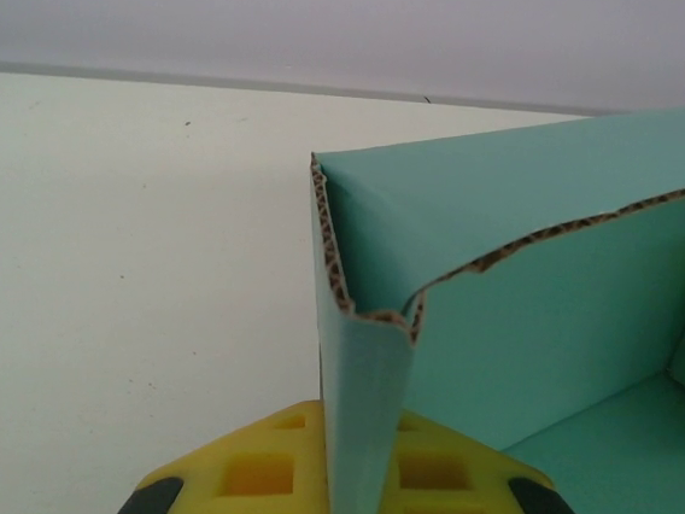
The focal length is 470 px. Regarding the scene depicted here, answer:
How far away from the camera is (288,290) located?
11.77 inches

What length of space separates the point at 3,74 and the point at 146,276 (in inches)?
9.27

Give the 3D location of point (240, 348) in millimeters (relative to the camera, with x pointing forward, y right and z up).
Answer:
(267, -58, -52)

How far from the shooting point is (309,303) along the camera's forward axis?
29.6cm

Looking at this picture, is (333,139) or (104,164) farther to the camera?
(333,139)

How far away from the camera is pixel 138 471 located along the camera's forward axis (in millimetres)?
217

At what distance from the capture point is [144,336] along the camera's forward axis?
258 millimetres

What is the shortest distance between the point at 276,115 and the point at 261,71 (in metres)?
0.077

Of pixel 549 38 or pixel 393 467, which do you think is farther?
pixel 549 38

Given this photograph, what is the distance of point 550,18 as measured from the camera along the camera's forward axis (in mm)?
459

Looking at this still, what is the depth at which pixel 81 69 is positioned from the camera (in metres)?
0.414

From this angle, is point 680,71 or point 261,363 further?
point 680,71

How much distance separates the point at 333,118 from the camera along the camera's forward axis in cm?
42.3

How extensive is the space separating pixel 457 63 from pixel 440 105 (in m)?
0.048

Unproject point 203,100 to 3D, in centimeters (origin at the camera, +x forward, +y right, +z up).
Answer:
(39.8, -11.9, 13.3)

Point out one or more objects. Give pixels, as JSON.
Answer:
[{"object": "box", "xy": [548, 325]}]

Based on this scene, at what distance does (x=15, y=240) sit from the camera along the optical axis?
27.6cm

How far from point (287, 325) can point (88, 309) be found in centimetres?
11.3
